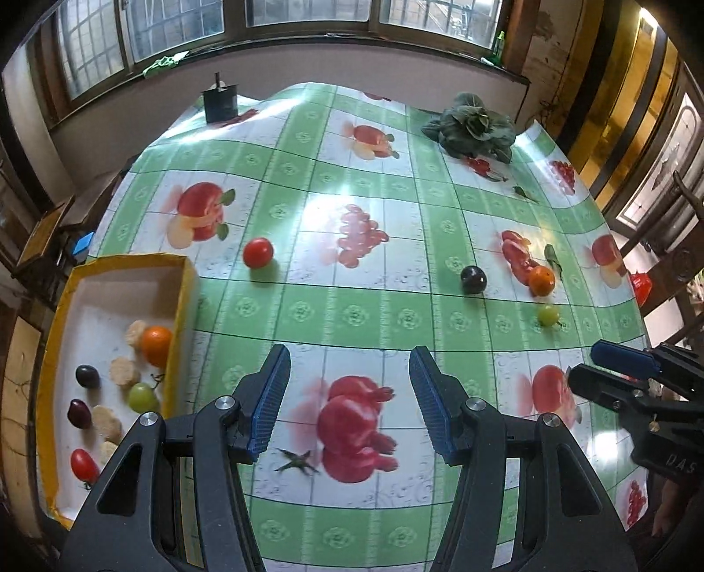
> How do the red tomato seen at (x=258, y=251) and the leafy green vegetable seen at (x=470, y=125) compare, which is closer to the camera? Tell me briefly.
the red tomato
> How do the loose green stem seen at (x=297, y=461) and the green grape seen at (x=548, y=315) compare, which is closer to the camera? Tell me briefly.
the loose green stem
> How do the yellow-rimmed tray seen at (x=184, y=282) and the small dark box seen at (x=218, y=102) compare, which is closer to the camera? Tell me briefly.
the yellow-rimmed tray
